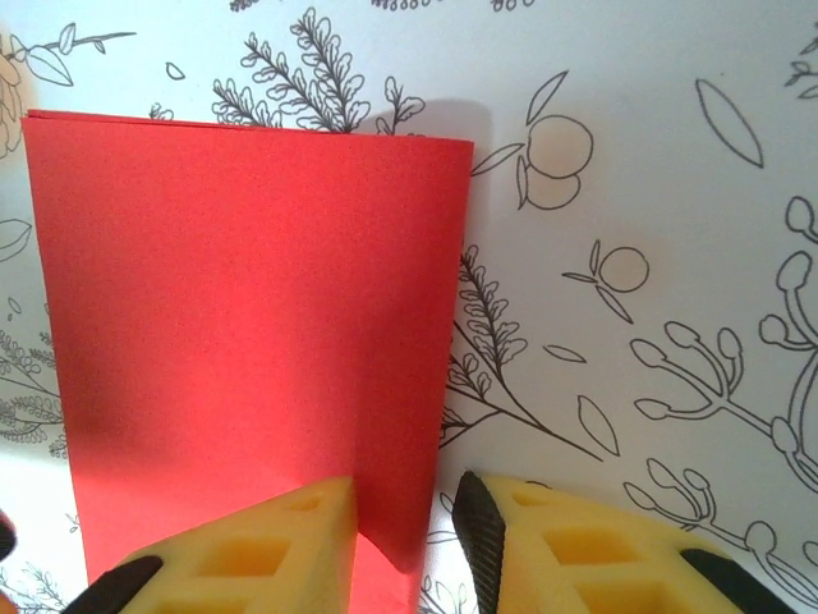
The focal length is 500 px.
1. Quick one: gripper-relative move to the paper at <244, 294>, all three components in millimeters? Tell me briefly.
To get to the paper: 32mm left, 34mm up and 16mm forward.
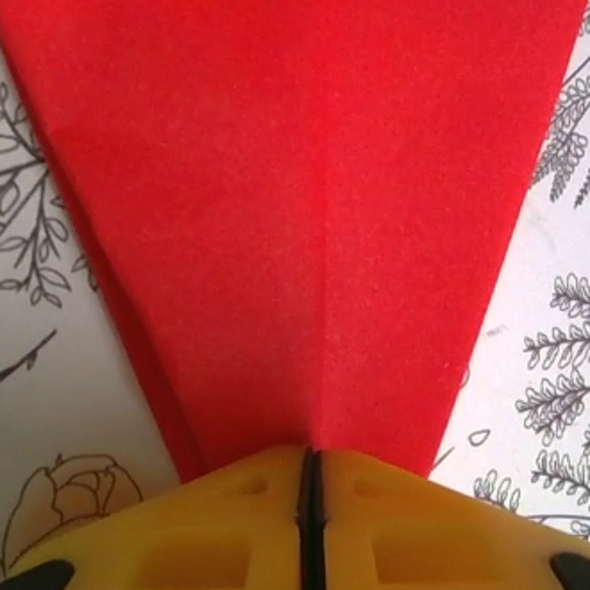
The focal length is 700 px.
2. Quick one: gripper-relative move to the red paper at <292, 156>, all three components in millimeters? Reply in plain English.
To get to the red paper at <292, 156>: 3mm left, 41mm up and 17mm forward.
